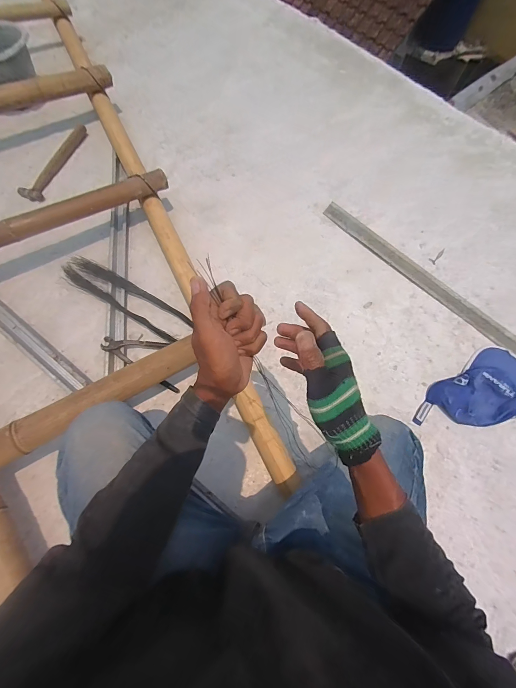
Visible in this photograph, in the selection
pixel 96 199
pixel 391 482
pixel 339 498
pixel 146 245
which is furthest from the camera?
pixel 146 245

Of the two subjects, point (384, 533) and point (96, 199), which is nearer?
point (384, 533)

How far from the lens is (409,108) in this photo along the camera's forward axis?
3.899 ft

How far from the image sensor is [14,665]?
0.813 ft

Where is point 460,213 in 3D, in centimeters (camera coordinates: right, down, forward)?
(65.6, -42.4, 102.5)

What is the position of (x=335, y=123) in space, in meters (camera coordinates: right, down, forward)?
(0.284, -0.805, 1.153)

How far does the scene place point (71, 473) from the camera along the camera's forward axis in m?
0.41

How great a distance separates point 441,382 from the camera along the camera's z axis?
80.9cm

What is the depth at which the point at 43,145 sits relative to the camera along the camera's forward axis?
106.5cm

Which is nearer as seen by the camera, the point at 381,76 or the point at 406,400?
the point at 406,400

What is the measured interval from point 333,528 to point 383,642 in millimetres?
262

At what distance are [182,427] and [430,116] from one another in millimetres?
1452

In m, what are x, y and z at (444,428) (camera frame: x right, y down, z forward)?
(0.459, 0.209, 0.778)

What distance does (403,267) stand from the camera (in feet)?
3.10

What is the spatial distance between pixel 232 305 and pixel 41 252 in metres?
0.84

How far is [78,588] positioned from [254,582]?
16.7 centimetres

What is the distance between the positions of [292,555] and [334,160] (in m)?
1.14

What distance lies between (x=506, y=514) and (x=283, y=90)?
5.011 ft

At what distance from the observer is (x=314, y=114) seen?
1.17 m

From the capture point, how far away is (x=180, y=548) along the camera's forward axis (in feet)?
1.44

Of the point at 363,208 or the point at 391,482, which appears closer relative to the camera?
the point at 391,482

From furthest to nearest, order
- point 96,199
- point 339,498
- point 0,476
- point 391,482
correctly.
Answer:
1. point 96,199
2. point 0,476
3. point 339,498
4. point 391,482

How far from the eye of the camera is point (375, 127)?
1156 mm
